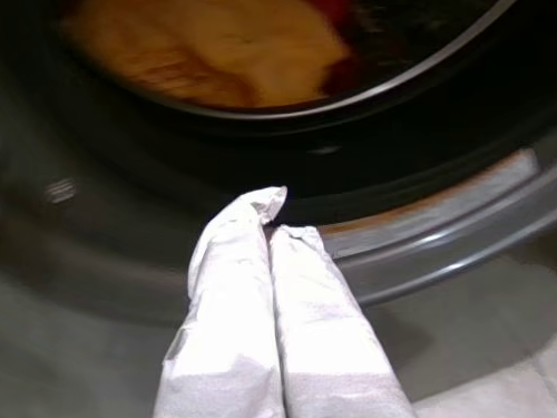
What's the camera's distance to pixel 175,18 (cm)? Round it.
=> 63 centimeters
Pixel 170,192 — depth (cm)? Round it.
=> 40 centimeters
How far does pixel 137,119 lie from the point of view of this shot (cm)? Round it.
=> 43 centimeters
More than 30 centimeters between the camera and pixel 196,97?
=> yep
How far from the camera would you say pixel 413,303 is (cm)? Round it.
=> 60 centimeters
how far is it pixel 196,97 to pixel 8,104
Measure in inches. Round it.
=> 13 inches
